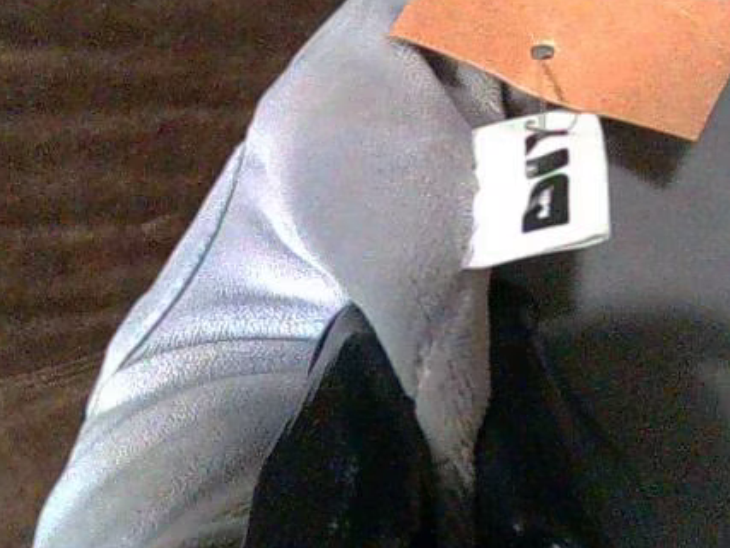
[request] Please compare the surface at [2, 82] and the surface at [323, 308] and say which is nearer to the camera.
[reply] surface at [323, 308]
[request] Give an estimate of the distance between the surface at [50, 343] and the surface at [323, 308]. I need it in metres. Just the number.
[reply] 0.361
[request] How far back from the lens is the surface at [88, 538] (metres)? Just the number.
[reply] 0.103
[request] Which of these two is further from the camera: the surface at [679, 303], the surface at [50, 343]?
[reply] surface at [50, 343]
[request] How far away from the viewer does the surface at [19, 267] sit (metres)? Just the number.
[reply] 0.383
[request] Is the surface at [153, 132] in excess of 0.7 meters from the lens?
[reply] no
